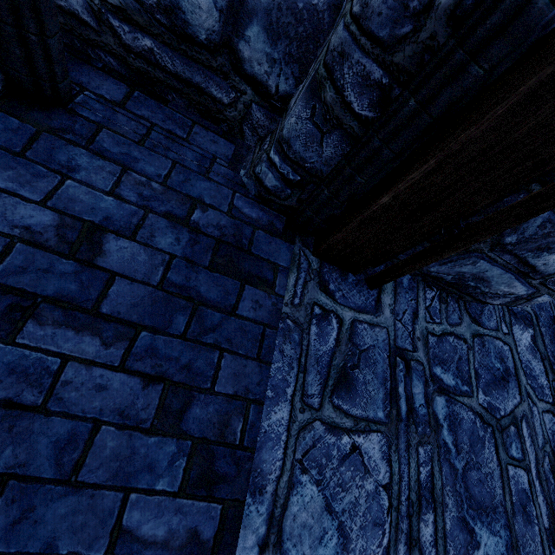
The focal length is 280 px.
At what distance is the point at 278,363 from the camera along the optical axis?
142 centimetres

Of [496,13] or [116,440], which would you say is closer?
[496,13]

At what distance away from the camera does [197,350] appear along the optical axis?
1271mm

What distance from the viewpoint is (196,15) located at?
133 cm

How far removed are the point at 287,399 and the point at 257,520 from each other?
48cm

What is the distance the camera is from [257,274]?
1.56 metres

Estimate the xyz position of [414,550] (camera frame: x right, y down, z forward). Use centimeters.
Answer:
(68, 135, 138)

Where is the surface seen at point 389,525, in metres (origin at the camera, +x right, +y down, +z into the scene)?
(0.55, 1.22, 1.37)

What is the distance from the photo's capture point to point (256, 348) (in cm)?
140

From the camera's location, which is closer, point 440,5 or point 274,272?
point 440,5

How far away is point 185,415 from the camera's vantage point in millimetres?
1155

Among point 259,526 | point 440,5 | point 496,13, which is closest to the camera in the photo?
point 496,13

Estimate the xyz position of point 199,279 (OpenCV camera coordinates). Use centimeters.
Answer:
(-39, 1, 140)

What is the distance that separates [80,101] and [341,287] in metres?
1.79

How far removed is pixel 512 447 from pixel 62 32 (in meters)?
3.82

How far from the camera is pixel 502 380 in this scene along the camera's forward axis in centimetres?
220

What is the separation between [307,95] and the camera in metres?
1.24

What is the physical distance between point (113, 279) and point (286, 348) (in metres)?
0.89

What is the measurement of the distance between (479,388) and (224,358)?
6.33 ft

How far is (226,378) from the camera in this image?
4.21 feet

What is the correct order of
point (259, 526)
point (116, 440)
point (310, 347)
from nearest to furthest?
point (116, 440) → point (259, 526) → point (310, 347)

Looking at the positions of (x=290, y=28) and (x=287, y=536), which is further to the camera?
(x=290, y=28)

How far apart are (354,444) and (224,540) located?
726 millimetres
